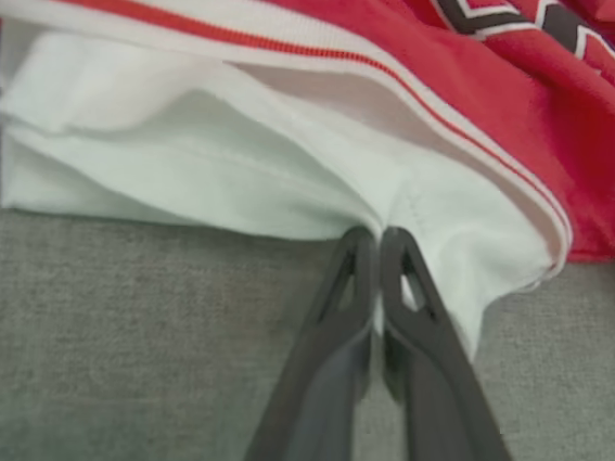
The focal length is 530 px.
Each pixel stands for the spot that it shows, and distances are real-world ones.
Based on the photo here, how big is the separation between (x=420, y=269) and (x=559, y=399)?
9.7 centimetres

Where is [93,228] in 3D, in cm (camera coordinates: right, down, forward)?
(-4.4, -0.1, 11.4)

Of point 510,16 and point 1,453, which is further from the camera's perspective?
point 510,16

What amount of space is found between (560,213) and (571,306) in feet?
0.171

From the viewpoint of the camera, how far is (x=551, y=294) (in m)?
0.169

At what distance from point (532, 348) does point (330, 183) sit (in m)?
0.092

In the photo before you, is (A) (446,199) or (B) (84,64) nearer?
(B) (84,64)

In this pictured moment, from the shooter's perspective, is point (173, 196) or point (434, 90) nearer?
point (173, 196)

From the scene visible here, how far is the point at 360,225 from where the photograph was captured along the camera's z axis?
11.3cm

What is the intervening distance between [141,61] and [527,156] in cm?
11.3

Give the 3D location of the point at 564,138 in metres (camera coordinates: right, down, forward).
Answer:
(0.085, -0.031, 0.166)

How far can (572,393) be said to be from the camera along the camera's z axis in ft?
0.531

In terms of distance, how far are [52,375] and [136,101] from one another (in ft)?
0.180

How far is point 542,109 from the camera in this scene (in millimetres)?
163

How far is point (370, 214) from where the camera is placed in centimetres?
11.2

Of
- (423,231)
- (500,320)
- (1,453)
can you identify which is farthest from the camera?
(500,320)

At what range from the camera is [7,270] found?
10.5 cm

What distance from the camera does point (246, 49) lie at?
0.117 m

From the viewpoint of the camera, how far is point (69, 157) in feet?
0.349

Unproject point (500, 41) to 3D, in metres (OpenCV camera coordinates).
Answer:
(0.060, -0.059, 0.158)

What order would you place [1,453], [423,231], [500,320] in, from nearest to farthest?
1. [1,453]
2. [423,231]
3. [500,320]

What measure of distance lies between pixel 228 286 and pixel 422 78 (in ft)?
0.239

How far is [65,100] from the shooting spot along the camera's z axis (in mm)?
104
